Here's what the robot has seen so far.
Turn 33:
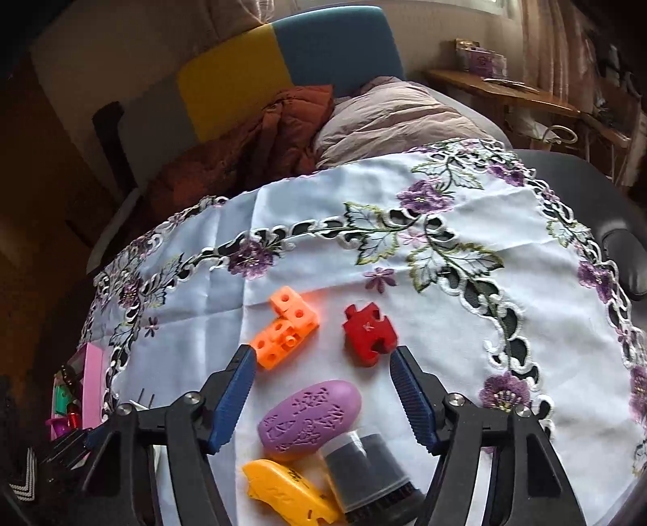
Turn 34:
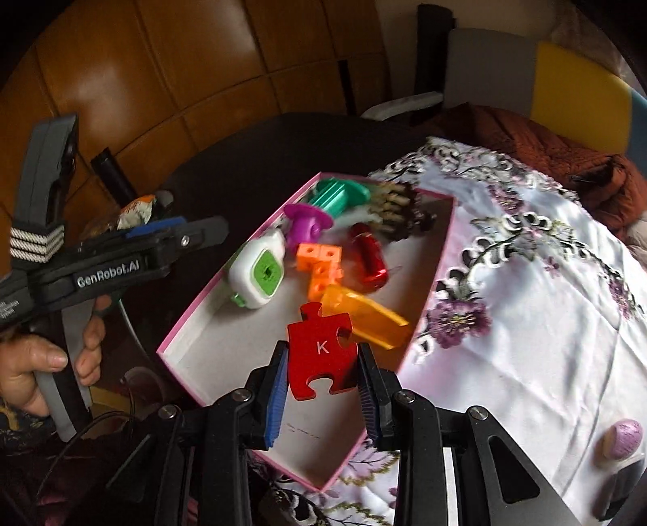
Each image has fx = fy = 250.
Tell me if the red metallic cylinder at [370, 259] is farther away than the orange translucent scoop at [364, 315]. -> yes
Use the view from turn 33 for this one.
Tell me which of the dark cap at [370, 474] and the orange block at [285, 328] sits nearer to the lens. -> the dark cap
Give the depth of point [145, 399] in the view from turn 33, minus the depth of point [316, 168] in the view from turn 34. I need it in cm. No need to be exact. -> -20 centimeters
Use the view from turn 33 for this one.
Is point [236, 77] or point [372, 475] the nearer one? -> point [372, 475]
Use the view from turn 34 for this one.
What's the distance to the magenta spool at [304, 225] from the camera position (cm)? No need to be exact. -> 25 centimeters
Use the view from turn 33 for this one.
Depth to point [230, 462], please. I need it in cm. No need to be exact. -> 15 centimeters
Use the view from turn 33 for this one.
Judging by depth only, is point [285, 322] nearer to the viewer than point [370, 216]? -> yes
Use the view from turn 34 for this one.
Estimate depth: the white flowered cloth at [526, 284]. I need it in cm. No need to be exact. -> 19 centimeters
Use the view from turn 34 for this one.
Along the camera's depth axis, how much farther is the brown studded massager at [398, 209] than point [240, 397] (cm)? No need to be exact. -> 14 centimeters
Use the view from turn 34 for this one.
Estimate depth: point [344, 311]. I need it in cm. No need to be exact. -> 18 centimeters
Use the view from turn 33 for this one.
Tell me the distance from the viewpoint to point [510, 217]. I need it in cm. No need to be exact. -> 21 centimeters
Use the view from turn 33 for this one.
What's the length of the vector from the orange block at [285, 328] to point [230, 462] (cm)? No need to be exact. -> 12 centimeters
